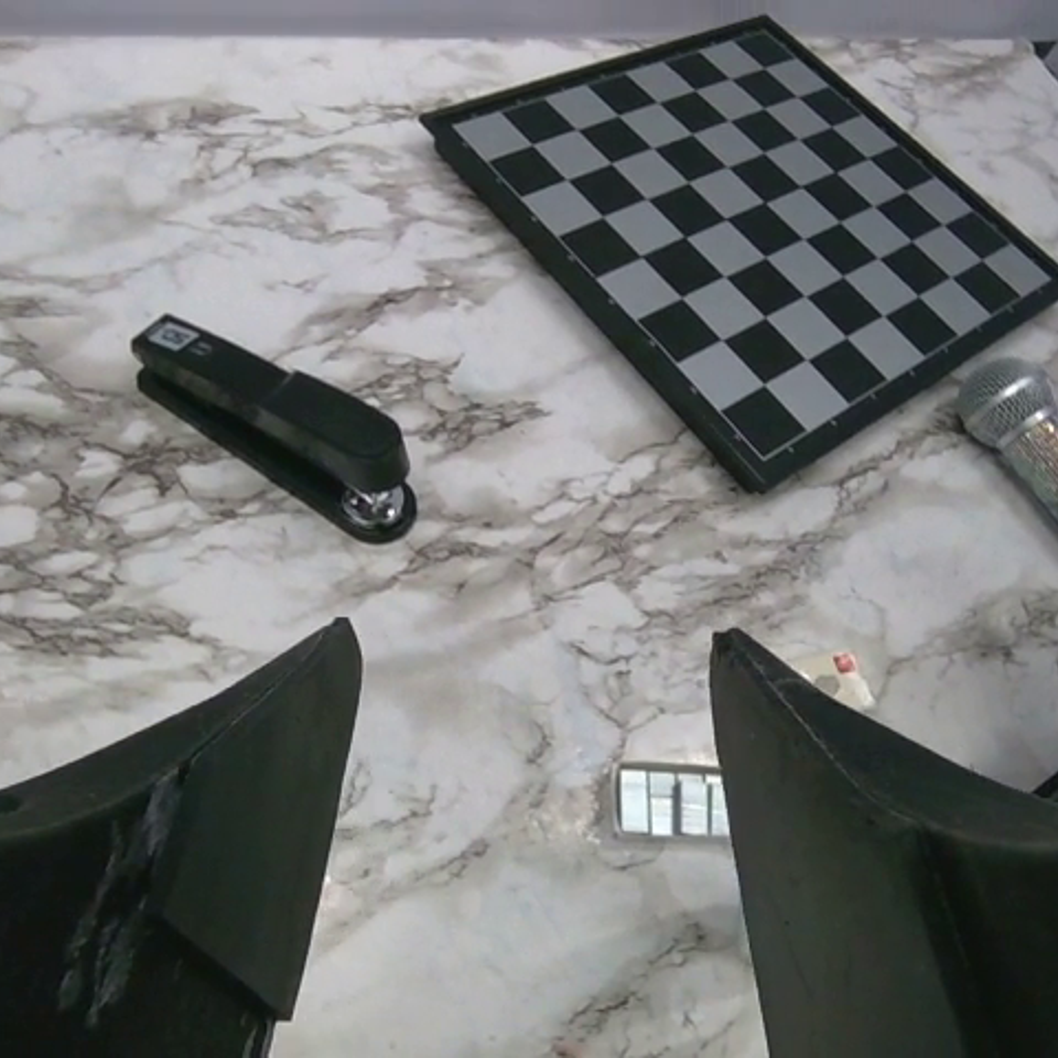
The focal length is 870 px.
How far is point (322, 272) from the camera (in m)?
0.477
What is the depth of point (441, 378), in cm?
45.8
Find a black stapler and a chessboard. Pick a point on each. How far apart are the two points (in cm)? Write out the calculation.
Black stapler: at (327, 446), depth ≈ 36.3 cm
Chessboard: at (776, 254), depth ≈ 52.6 cm
Gap in the image plane ≈ 26.5 cm
Depth gap = 52.6 − 36.3 = 16.3 cm
Total distance = √(gap in the image plane² + depth gap²) = √(26.5² + 16.3²) = 31.1 cm
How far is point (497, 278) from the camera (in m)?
0.500
